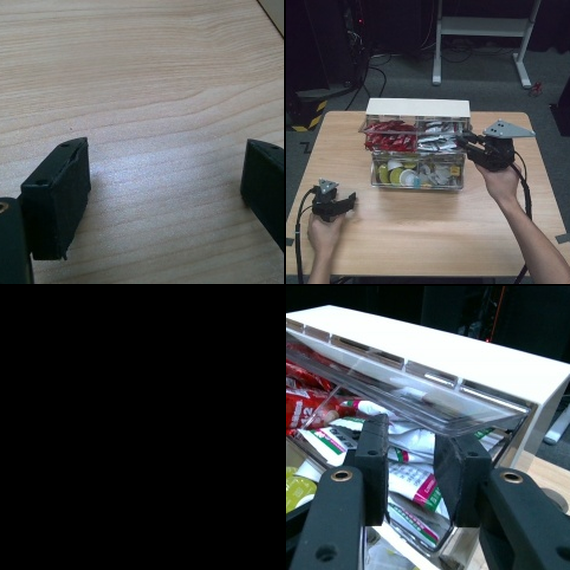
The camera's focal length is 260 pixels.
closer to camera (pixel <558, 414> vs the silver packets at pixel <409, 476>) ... silver packets at pixel <409, 476>
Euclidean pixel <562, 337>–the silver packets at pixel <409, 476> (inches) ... 60.4
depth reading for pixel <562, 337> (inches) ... 56.4
